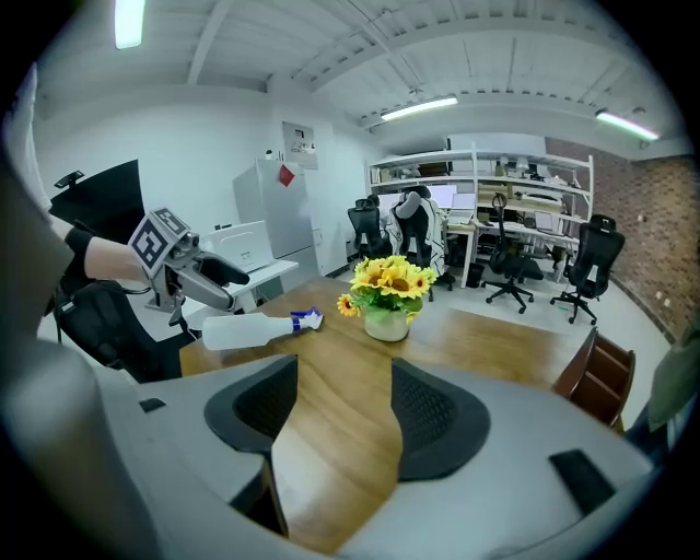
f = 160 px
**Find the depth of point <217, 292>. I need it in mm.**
It's roughly 184 mm from the lens.

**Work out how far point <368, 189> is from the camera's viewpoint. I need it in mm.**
Point <368, 189> sits about 2885 mm away.

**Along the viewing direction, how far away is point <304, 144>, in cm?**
Estimated at 160.4 cm.

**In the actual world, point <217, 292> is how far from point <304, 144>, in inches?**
Roughly 84.0 in.

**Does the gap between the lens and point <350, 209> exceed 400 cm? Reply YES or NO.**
NO

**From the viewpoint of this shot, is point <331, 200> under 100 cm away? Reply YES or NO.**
NO

